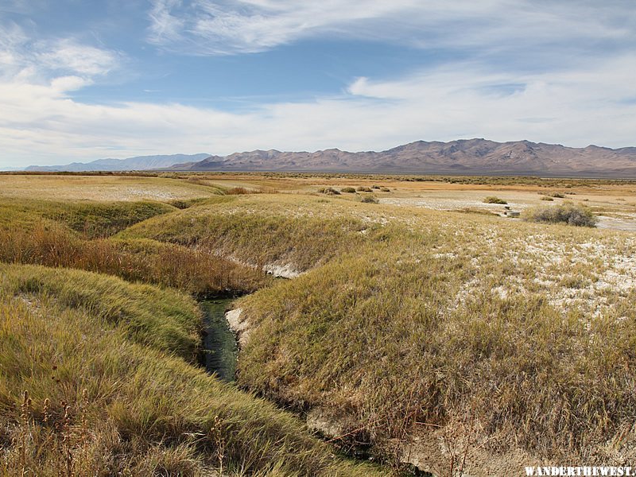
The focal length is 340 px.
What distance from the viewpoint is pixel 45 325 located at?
6.35 m

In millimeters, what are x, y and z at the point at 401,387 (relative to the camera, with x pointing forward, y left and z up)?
(8049, -1957, -3489)

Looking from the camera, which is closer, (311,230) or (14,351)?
(14,351)

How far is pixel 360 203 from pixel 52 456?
1182 inches

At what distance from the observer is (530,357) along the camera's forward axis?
7938 millimetres

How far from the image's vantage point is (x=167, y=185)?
49388 mm

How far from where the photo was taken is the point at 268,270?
19.2 meters

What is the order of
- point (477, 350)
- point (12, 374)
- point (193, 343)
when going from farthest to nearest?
point (193, 343) > point (477, 350) > point (12, 374)

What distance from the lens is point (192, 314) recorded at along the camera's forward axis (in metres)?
12.5

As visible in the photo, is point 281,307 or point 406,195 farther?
point 406,195

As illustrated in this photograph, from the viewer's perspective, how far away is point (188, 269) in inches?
639

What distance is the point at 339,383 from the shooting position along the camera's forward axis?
28.9 feet

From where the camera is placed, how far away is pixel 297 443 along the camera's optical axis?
5.75 meters

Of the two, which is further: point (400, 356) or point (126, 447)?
point (400, 356)

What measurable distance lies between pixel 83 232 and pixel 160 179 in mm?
41724

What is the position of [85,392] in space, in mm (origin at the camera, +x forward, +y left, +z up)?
(3927, 2699, -1785)

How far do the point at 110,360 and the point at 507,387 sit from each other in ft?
25.7

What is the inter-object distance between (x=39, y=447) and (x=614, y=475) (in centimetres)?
857

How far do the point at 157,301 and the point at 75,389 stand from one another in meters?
7.45

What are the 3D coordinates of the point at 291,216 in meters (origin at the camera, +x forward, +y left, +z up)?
(24.11, 1.89, 1.54)

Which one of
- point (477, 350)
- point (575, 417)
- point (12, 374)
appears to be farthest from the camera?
point (477, 350)

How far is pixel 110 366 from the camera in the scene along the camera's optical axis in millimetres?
5653

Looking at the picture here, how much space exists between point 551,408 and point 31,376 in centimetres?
905
